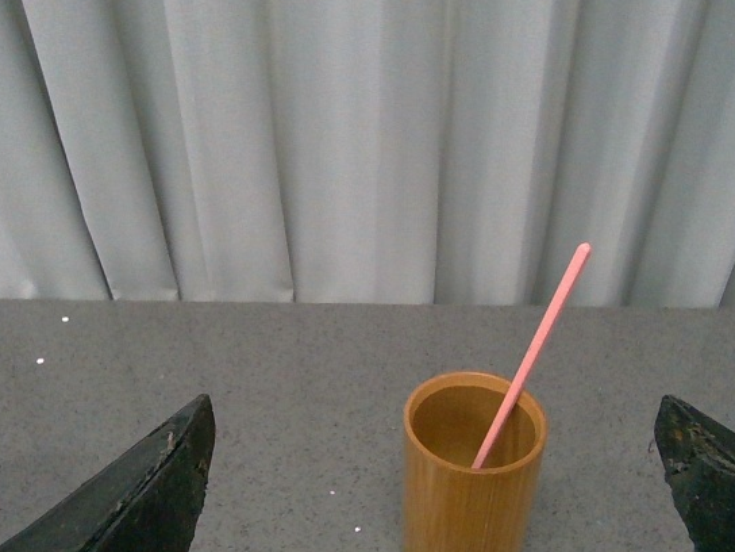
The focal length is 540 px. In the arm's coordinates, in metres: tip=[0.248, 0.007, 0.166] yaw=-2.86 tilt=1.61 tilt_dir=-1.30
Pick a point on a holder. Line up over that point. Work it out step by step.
Holder: at (472, 513)
Spot straight below the gripper: below the picture
Error right in the picture ≈ 0.037 m
Error up in the picture ≈ 0.126 m
Picture right, in the arm's axes = (cos(yaw), sin(yaw)) = (cos(-2.86), sin(-2.86)) = (-0.961, -0.278)
Picture up, in the arm's axes = (-sin(yaw), cos(yaw)) = (0.278, -0.961)
Move = error right × picture right + error up × picture up = 0.037 × (-0.961, -0.278) + 0.126 × (0.278, -0.961) = (-0.001, -0.131) m
New position = tip + move = (0.248, 0.007) + (-0.001, -0.131) = (0.247, -0.124) m
Length of the move = √((-0.001)² + (-0.131)²) = 0.131 m
Lined up already (within 0.02 m)? 0.131 ≥ 0.02, so no
